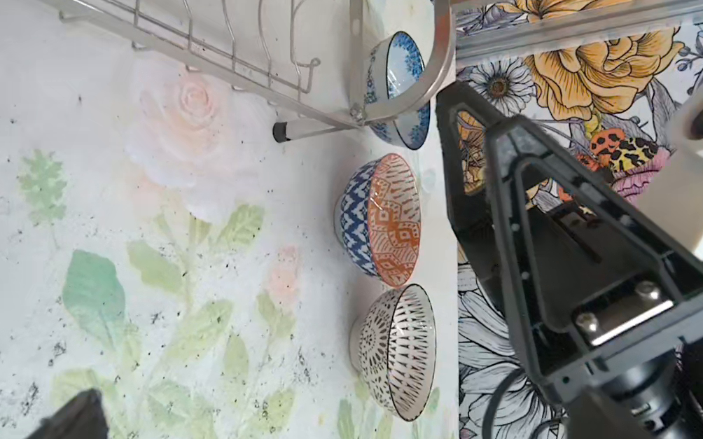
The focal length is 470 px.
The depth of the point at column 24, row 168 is 22 cm.
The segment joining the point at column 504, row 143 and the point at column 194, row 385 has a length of 25 cm.
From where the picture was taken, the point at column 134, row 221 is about 27 cm away.
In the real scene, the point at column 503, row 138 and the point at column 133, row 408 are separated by 24 cm, point to point.
